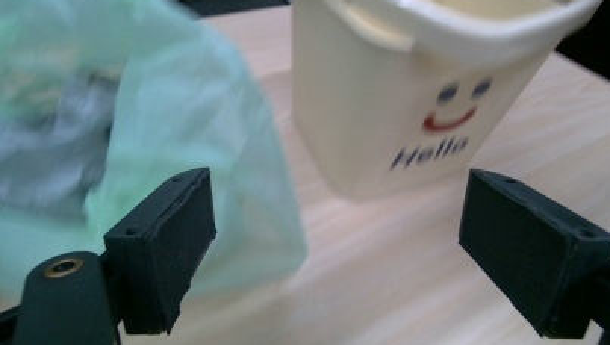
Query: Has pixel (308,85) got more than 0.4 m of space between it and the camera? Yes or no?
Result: no
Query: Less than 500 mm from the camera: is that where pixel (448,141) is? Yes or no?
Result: yes
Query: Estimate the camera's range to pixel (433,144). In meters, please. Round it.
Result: approximately 0.25 m
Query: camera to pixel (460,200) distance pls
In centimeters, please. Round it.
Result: approximately 29 cm
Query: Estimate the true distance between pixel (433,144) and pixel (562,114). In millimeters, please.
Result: approximately 250 mm
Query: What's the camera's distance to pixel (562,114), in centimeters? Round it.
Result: approximately 38 cm
